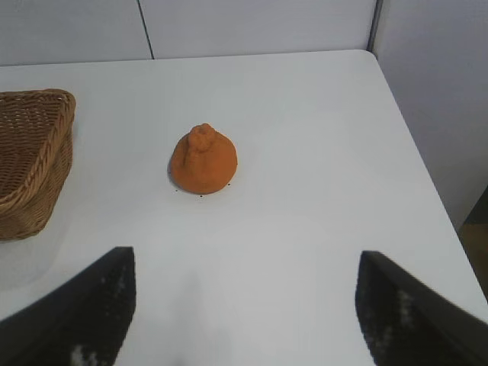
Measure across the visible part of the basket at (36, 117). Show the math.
Actual size ≈ 17.3 cm
Edge pixels: (37, 91), (37, 232)
Size in pixels = 232 - 91 = 141 px
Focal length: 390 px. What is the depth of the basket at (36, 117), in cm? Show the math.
Depth = focal length · actual size / size in pixels = 390 · 17.3 / 141 = 47.9 cm
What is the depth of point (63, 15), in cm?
64.3
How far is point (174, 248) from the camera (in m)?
0.42
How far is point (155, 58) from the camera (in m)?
0.70
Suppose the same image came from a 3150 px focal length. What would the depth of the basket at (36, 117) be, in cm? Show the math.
Depth = focal length · actual size / size in pixels = 3150 · 17.3 / 141 = 386.5 cm
